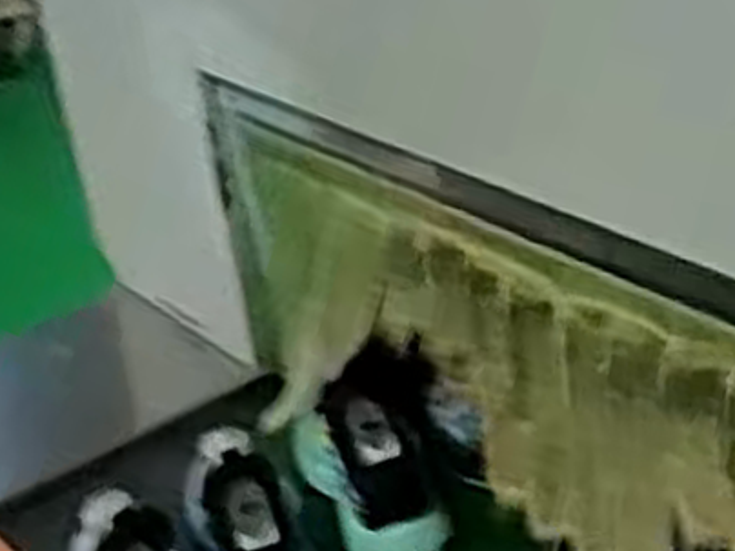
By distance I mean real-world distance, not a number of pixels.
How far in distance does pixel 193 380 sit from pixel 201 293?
3.62 inches

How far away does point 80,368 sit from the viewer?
130.3cm

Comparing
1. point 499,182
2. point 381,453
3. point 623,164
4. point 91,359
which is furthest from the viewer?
point 91,359

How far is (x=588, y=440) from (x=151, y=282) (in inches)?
20.94

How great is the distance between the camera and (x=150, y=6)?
3.374ft

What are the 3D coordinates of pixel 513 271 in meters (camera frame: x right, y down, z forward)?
(0.084, -0.002, 0.804)

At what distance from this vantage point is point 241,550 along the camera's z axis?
0.854 metres

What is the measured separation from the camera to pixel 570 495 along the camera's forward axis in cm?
83.9

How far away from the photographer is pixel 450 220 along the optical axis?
84.7 centimetres

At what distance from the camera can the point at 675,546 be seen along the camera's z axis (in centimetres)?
76.5

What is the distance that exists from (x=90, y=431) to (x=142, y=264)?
175 mm

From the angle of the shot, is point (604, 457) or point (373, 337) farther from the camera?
point (373, 337)

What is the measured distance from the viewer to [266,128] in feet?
3.249

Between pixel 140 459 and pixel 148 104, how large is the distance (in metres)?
0.278

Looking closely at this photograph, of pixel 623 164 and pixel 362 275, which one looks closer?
pixel 623 164

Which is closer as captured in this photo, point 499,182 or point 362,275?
point 499,182

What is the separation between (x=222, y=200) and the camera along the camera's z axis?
109.0 cm

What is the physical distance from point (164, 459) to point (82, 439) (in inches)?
8.49

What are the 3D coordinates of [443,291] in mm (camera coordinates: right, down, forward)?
(47, 10, 875)

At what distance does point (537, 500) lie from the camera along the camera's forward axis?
2.834ft

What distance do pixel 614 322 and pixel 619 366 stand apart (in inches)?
1.06

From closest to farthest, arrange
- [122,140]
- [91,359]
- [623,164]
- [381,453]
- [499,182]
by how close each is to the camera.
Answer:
[623,164]
[499,182]
[381,453]
[122,140]
[91,359]

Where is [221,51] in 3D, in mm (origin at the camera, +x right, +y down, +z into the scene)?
(-102, -157, 991)
